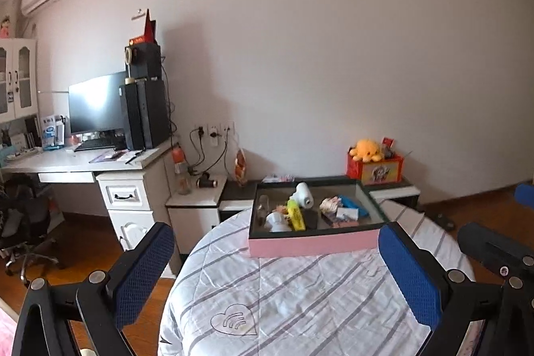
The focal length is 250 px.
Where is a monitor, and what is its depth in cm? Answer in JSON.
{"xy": [94, 101], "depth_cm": 127.1}
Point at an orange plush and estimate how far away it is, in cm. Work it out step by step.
Location: (368, 151)
Edge pixels: (349, 151), (381, 151)
Size in pixels = 381 - 349 = 32 px
Real size ≈ 19.3 cm
Depth = focal length · real size / size in pixels = 250 · 19.3 / 32 = 150.8 cm
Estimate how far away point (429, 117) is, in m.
1.535
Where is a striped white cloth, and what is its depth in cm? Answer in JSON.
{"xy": [314, 332], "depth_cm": 26.7}
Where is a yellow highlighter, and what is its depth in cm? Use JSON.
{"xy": [292, 206], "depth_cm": 54.8}
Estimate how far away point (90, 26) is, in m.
1.277
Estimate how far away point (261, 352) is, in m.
0.239
